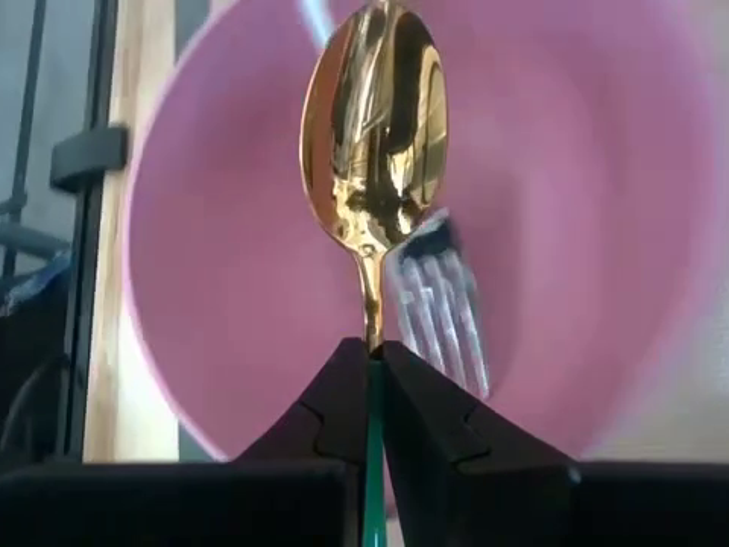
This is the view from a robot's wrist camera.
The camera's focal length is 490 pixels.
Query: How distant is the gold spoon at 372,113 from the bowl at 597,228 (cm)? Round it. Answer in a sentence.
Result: The bowl at 597,228 and the gold spoon at 372,113 are 9 centimetres apart.
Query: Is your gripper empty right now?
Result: No
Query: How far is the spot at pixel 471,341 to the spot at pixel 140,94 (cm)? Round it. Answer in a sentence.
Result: The 3D distance between the spot at pixel 471,341 and the spot at pixel 140,94 comes to 20 centimetres.
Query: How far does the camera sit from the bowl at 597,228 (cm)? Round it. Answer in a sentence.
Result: As far as I can tell, the bowl at 597,228 is 15 centimetres from the camera.
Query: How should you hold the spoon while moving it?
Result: Firmly by the handle, keeping it steady
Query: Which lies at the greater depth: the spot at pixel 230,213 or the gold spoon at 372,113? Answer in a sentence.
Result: Of the spot at pixel 230,213 and the gold spoon at 372,113, the more distant from the viewpoint is the spot at pixel 230,213.
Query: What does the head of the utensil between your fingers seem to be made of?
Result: Shiny, polished metal
